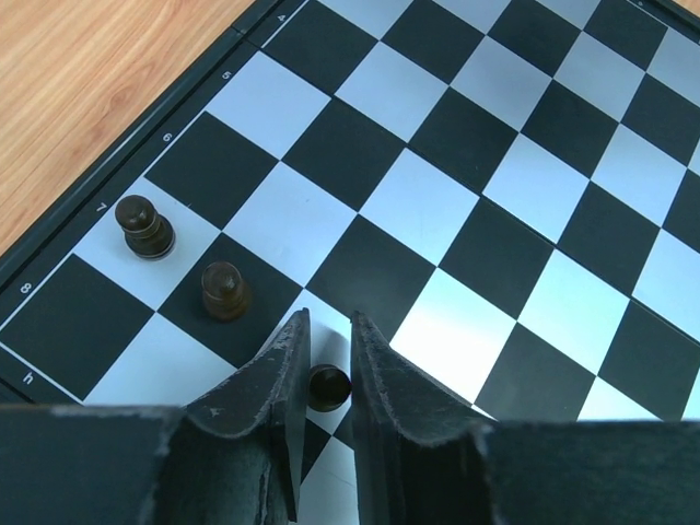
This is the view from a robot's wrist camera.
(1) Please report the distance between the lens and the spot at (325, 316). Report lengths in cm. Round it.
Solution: 16
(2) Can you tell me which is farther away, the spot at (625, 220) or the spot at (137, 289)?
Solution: spot at (625, 220)
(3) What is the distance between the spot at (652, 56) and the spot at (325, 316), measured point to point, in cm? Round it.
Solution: 20
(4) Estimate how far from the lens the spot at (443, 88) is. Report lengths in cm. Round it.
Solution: 20
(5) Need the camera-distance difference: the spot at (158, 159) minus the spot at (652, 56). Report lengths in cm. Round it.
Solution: -6
